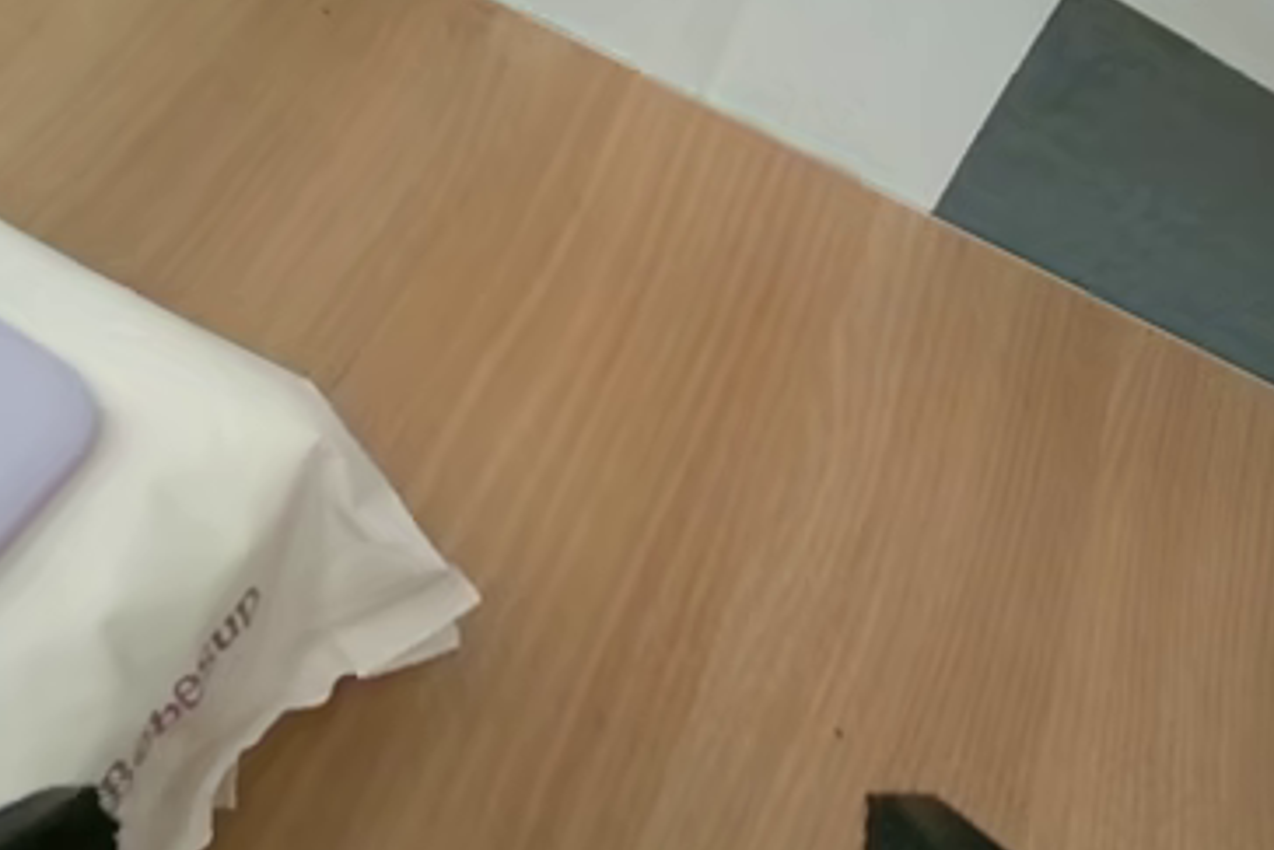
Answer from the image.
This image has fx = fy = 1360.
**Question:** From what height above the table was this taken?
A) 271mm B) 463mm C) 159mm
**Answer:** A

